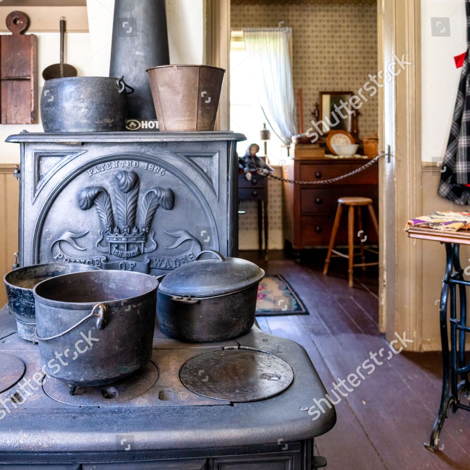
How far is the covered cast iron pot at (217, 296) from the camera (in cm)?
149.2
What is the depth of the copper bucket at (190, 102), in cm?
177.7
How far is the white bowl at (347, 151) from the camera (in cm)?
490.2
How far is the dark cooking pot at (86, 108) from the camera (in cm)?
182.2
